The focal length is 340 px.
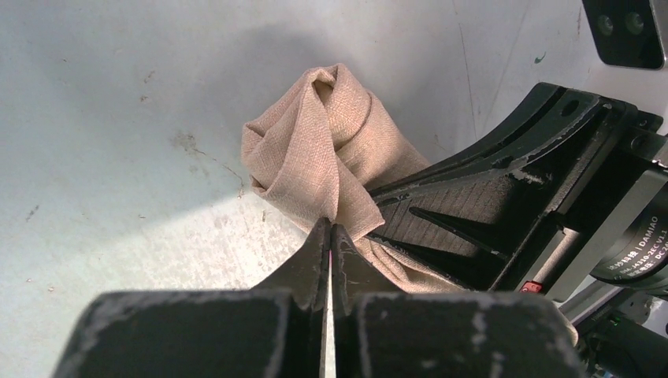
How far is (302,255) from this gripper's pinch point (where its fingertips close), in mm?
47

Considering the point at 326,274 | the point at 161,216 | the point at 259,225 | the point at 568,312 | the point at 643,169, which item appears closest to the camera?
the point at 326,274

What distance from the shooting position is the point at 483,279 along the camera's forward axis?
0.537 ft

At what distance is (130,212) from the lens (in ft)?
0.485

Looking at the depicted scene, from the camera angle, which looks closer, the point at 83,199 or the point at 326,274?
the point at 326,274

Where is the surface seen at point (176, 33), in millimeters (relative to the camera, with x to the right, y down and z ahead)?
(-66, -65, 138)

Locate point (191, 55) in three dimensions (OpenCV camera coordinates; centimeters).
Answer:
(-6.1, -5.7, 14.3)

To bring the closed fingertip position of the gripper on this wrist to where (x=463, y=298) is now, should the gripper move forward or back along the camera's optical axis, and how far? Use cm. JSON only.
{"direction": "back", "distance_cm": 11.6}

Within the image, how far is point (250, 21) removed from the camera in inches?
5.89

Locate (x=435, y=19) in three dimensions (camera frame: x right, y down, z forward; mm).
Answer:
(57, -97, 191)

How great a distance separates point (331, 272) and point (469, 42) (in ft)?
0.584

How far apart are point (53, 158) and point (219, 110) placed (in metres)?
0.066

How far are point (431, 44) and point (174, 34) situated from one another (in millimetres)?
135

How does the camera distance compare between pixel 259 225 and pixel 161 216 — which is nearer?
pixel 161 216

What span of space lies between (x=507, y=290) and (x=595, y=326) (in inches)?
12.69

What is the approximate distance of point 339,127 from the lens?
151 mm

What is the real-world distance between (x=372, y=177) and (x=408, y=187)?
0.020 m

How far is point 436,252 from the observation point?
169 millimetres

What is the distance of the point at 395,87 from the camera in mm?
191

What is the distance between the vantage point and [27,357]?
0.474 ft

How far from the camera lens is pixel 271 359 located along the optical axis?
3.1 cm

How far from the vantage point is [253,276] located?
0.182 metres

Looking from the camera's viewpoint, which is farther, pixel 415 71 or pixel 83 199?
pixel 415 71

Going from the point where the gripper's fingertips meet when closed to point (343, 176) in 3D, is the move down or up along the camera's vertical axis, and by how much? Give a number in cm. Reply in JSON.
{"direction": "up", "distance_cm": 2.4}

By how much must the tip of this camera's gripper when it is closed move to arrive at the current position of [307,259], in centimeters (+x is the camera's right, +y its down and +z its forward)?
(-0.7, 0.3, -5.0)

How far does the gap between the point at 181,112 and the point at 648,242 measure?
209mm

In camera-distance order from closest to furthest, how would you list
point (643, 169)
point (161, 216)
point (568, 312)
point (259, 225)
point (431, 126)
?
point (643, 169), point (161, 216), point (259, 225), point (431, 126), point (568, 312)
